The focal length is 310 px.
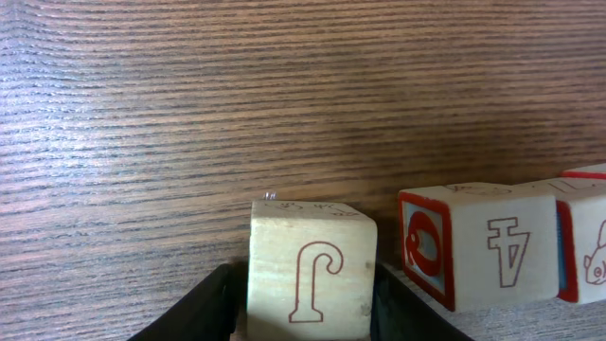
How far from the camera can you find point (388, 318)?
0.073 meters

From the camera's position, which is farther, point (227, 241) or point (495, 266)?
point (227, 241)

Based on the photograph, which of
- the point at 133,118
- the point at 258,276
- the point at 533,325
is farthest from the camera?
the point at 533,325

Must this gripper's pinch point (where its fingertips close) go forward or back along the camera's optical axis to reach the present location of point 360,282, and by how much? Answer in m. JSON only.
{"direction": "back", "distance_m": 0.020}

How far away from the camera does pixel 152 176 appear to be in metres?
0.094

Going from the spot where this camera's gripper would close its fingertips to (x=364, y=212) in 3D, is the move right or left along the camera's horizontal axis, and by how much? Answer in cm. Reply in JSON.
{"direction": "right", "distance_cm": 2.1}

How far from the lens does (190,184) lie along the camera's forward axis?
0.315 ft

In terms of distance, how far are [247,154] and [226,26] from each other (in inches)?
1.59

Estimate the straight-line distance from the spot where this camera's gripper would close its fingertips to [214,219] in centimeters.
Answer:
3.3

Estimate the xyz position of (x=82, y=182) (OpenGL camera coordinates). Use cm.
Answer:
(-6.7, -0.3, -9.2)

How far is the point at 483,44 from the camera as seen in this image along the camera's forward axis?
10.7cm

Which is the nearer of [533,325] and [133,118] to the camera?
[133,118]

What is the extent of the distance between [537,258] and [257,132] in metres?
0.086

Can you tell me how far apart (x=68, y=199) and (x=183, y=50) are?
57mm

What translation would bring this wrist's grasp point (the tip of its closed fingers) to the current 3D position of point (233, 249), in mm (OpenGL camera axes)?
(-22, 9, -3)

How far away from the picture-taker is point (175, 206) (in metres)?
0.096

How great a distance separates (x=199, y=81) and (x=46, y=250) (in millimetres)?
68

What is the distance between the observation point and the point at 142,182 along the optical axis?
0.309ft

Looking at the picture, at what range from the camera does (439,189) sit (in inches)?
3.79

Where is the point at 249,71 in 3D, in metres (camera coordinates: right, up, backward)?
(-0.017, 0.031, -0.097)

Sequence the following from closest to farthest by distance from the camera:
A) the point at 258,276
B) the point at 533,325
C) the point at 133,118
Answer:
the point at 258,276
the point at 133,118
the point at 533,325

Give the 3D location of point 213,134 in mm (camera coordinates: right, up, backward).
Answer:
(-28, 12, -96)

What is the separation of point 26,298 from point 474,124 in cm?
15.4

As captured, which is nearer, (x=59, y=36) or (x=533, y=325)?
(x=59, y=36)

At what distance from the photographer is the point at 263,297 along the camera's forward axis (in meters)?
0.073

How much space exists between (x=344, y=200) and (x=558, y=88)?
90 mm

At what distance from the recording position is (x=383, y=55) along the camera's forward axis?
10.3 centimetres
